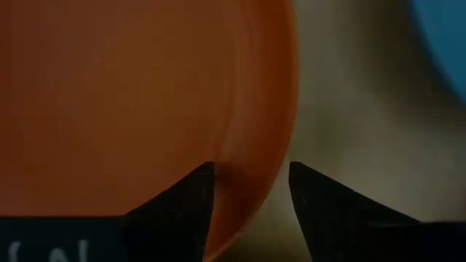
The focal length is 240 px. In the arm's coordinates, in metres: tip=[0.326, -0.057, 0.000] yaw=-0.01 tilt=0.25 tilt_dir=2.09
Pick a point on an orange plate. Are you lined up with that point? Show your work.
Orange plate: pixel (148, 86)
Going straight down, the gripper lands at: (256, 174)
Offset right in the picture ≈ -0.052 m
Offset up in the picture ≈ 0.040 m
Picture right, in the arm's axes = (cos(yaw), sin(yaw)) = (cos(-0.01), sin(-0.01)) = (1.000, -0.010)
Picture up, in the arm's axes = (-sin(yaw), cos(yaw)) = (0.010, 1.000)
Move = offset right * picture right + offset up * picture up = -0.052 * (1.000, -0.010) + 0.040 * (0.010, 1.000) = (-0.052, 0.041) m
New position = tip + move = (0.326, -0.057) + (-0.052, 0.041) = (0.274, -0.016) m
Length of the move = sqrt((-0.052)^2 + 0.041^2) = 0.066 m
Lined up (within 0.02 m)? 0.066 >= 0.02, so no
